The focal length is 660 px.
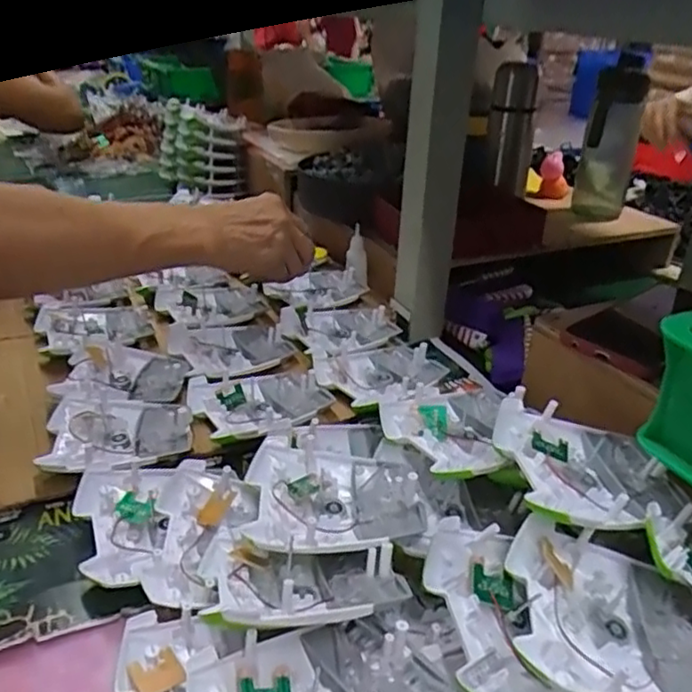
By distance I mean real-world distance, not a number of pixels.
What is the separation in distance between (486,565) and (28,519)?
1.017 ft

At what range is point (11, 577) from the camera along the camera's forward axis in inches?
16.09

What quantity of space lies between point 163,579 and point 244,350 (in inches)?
11.09

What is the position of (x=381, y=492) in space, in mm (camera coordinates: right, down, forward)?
(22, 93, 419)

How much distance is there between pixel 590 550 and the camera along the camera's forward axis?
1.200ft

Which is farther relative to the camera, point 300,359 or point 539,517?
point 300,359

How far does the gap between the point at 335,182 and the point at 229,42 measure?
3.583 feet

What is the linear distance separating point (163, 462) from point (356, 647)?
0.689 ft

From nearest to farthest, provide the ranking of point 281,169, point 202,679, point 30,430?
point 202,679, point 30,430, point 281,169

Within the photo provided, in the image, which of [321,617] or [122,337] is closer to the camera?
[321,617]

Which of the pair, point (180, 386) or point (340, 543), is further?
point (180, 386)

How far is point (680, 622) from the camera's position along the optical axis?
0.340 m

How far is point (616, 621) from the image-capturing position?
0.340 m

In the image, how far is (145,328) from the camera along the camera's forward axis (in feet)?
2.199

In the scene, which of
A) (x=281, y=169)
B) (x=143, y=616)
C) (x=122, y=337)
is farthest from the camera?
(x=281, y=169)

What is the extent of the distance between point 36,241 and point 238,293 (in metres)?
0.282

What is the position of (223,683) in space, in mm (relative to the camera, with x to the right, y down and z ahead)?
(-58, 161, 314)

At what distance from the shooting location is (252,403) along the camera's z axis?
0.560 meters

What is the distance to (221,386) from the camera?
0.573 metres

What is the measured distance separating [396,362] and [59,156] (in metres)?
0.869

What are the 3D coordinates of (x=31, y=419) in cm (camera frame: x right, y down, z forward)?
(-25.0, 5.8, 52.4)

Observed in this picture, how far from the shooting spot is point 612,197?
2.964 feet

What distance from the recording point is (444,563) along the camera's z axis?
1.160 feet
